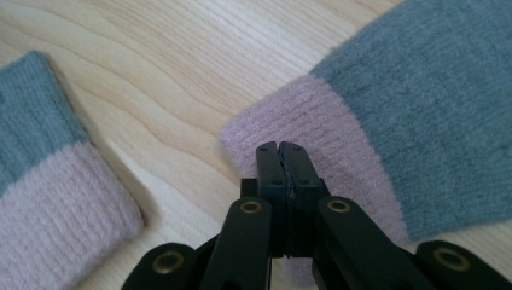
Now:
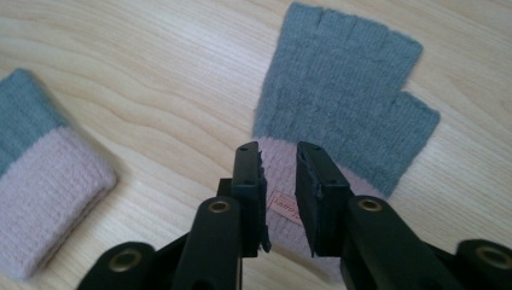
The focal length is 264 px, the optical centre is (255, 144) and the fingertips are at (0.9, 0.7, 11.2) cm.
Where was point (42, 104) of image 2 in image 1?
[58, 106]
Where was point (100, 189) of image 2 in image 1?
[122, 240]
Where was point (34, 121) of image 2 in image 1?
[45, 128]
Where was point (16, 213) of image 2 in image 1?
[8, 256]
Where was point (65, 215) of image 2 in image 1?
[72, 273]
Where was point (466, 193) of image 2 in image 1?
out of view
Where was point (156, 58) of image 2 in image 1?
[212, 60]
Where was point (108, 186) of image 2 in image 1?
[132, 236]
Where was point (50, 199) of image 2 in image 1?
[53, 248]
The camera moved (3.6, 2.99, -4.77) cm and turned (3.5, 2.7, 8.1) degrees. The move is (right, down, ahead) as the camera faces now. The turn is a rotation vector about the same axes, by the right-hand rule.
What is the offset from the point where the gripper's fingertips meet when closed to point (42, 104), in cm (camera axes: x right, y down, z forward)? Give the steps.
In image 1: (58, 106)
Lens distortion: small
Without the rotation = (58, 106) rotated by (-3.5, -2.7, -8.1) degrees = (36, 151)
Parallax in y = 151 − 104 = 47 px
Pixels from centre = 151 − 144 = 7 px
Depth = (focal length × move down − pixels from centre × move ahead) / parallax = (264 × 2.99 − 7 × (-4.77)) / 47 = (789.36 − (-33.39)) / 47 = 822.75 / 47 = 17.5 cm
Right of the camera ≈ -14.3 cm
Down from the camera ≈ -2.7 cm
Offset = (right, down, depth) − fingertips = (-14.3, -2.7, 17.5) − (0.9, 0.7, 11.2) = (-15.2, -3.4, 6.3) cm
Is that point where the fingertips would close? no
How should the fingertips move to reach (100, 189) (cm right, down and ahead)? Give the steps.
In image 1: (122, 240)
Lens distortion: small
Without the rotation = (122, 240) rotated by (-3.5, -2.7, -8.1) degrees = (119, 281)
Parallax in y = 281 − 189 = 92 px
Pixels from centre = 281 − 144 = 137 px
Depth = (focal length × move down − pixels from centre × move ahead) / parallax = (264 × 2.99 − 137 × (-4.77)) / 92 = (789.36 − (-653.49)) / 92 = 1442.85 / 92 = 15.7 cm
Right of the camera = (x − centre x) × depth / focal length = (100 − 255) × 15.7 / 264 = -9.2 cm
Down from the camera = (y − centre y) × depth / focal length = (189 − 144) × 15.7 / 264 = 2.7 cm
Offset = (right, down, depth) − fingertips = (-9.2, 2.7, 15.7) − (0.9, 0.7, 11.2) = (-10.1, 2.0, 4.5) cm
Is that point where the fingertips would close? no
